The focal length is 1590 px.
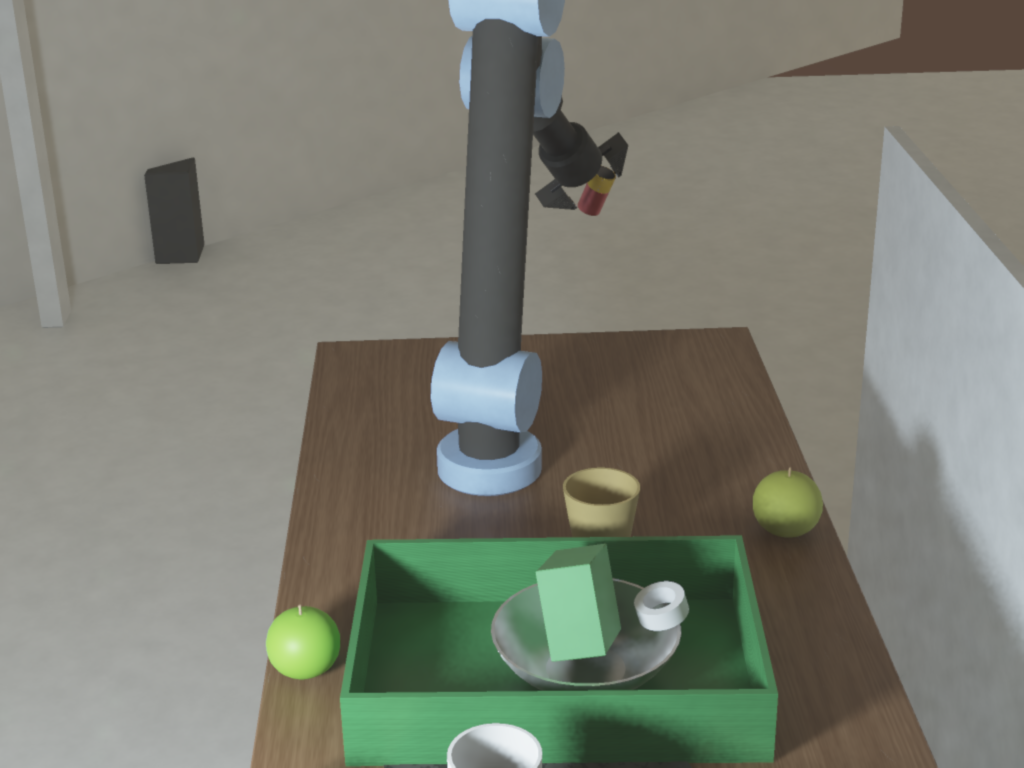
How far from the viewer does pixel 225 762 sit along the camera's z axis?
2407 mm

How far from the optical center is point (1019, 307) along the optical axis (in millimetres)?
1653

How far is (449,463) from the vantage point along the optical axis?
1.84 meters

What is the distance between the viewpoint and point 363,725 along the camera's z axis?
1397 mm

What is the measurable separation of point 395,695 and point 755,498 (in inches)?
20.81

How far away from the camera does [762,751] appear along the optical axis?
1.41m

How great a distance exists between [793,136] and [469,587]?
376.3cm

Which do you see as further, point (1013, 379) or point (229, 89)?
point (229, 89)

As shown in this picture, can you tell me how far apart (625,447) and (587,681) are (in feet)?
1.58

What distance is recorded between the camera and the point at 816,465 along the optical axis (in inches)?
125.70

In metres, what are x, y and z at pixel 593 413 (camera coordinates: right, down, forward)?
(0.104, 0.037, 2.022)

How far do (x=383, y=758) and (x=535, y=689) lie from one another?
0.562 feet

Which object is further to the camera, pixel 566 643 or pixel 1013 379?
pixel 1013 379

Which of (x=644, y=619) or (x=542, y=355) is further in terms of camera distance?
(x=542, y=355)

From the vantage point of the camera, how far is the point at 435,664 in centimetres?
154.6

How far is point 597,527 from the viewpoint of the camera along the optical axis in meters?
1.68

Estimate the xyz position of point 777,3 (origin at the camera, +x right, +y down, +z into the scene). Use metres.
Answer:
(0.946, -1.356, 5.675)

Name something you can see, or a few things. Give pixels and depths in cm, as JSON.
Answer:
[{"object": "box", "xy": [578, 602], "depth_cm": 146.9}, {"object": "cup", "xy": [601, 502], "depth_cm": 174.2}]
